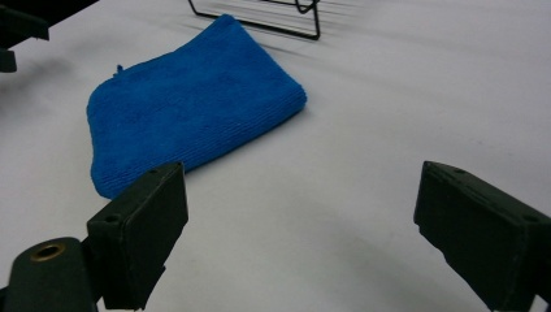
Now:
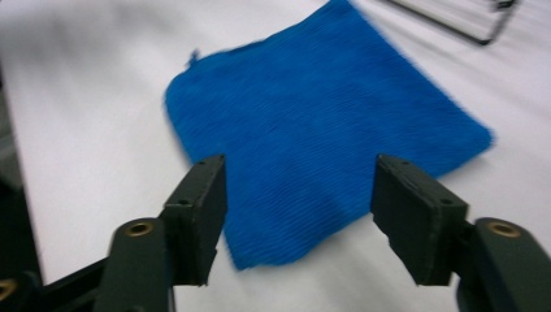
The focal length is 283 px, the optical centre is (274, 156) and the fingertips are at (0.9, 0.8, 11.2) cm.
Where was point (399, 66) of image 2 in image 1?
[256, 56]
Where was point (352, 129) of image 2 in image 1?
[214, 102]
